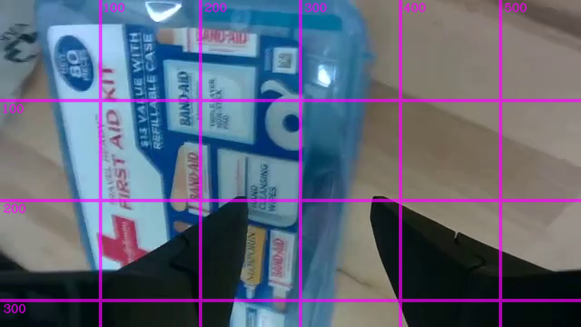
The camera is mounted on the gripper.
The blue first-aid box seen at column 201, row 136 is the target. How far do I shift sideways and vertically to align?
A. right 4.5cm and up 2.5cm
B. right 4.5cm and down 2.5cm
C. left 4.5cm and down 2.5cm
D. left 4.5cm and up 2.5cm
D.
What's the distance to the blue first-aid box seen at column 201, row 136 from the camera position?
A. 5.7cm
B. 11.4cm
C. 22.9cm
B.
